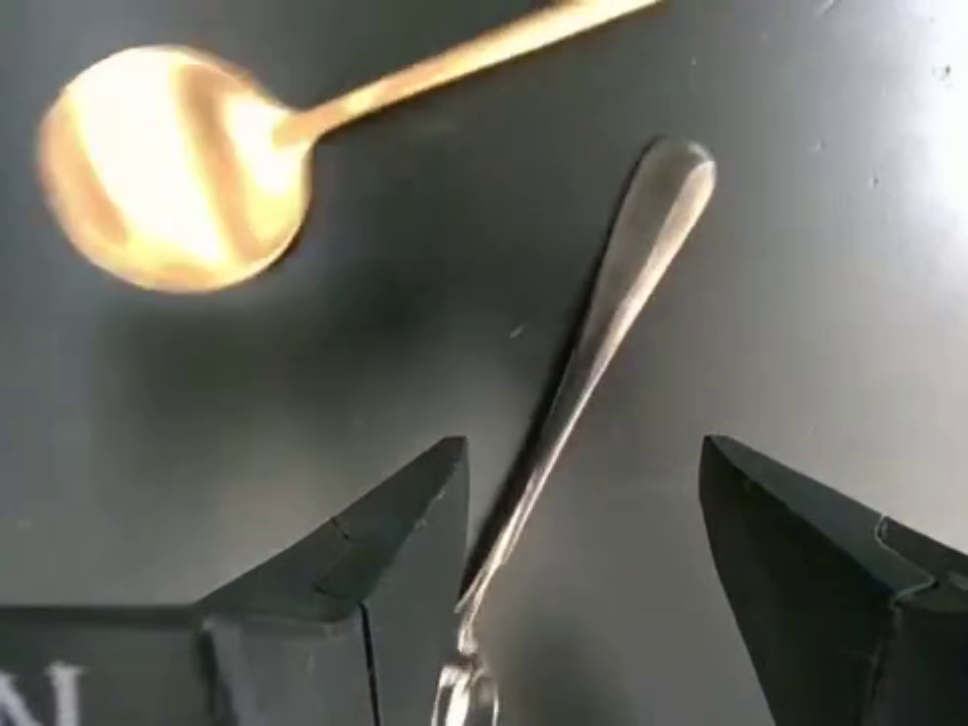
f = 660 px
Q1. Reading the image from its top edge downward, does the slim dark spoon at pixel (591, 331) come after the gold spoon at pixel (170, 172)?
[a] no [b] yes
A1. b

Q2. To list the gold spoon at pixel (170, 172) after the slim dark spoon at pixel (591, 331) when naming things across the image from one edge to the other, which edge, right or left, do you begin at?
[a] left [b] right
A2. b

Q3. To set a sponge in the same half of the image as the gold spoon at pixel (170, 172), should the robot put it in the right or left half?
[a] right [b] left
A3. b

